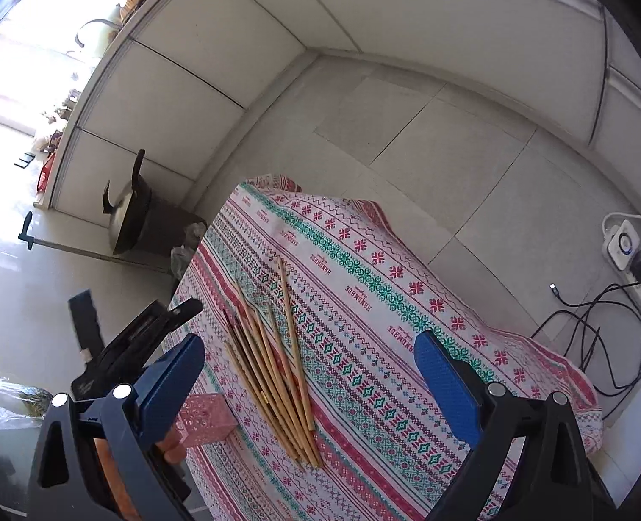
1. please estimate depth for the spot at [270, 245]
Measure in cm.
38.4
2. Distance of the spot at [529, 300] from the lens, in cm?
36.7
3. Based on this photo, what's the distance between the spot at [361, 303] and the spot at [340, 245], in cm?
7.9
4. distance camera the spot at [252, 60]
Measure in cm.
82.5
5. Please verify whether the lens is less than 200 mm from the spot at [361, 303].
No
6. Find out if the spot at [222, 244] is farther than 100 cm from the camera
No
